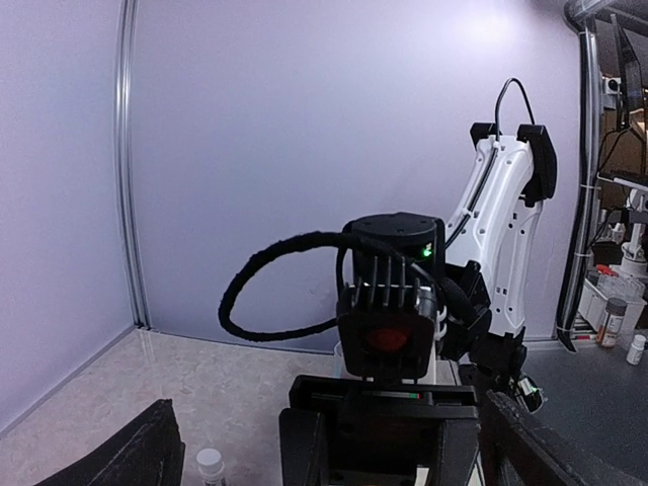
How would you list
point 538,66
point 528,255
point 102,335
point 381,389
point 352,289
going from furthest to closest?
point 102,335 → point 538,66 → point 528,255 → point 381,389 → point 352,289

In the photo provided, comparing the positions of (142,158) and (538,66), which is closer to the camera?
(538,66)

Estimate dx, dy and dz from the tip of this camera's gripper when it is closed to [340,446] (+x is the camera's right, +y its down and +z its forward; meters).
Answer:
(0.007, 0.055, 0.072)

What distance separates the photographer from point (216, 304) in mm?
796

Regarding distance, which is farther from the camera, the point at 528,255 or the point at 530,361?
the point at 530,361

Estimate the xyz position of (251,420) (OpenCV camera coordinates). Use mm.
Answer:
(-113, 273, 498)

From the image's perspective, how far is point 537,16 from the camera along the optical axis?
21.29 inches

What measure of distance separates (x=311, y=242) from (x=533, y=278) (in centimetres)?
69.7

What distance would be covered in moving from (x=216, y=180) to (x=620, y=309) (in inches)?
36.85

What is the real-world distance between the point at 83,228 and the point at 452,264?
695 mm

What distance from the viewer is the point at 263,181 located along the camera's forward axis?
0.709 metres

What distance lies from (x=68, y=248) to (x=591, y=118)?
1088 millimetres

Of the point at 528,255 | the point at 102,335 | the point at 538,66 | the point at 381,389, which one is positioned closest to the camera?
the point at 381,389

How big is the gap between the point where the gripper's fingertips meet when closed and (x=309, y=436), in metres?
0.068

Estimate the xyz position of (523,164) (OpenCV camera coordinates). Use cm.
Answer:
(21.6, -8.6, 34.2)

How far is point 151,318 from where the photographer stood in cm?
83.8

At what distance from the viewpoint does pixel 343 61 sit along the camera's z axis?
627 mm

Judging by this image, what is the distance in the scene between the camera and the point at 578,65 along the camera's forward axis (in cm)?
55.2

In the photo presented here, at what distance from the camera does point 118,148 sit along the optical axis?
2.332ft

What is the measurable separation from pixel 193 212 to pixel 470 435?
2.369 feet

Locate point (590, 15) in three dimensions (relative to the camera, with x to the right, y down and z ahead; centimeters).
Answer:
(53.1, -45.6, 47.1)

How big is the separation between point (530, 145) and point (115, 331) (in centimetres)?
88.0

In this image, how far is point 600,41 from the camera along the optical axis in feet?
1.639

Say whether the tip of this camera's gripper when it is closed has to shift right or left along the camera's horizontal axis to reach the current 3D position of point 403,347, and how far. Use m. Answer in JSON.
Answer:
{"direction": "right", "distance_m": 0.028}

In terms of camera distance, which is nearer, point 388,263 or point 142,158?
point 388,263

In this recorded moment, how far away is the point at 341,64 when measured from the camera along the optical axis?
0.630 m

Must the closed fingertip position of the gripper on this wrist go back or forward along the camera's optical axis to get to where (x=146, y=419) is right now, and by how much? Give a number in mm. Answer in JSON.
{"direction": "back", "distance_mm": 17}
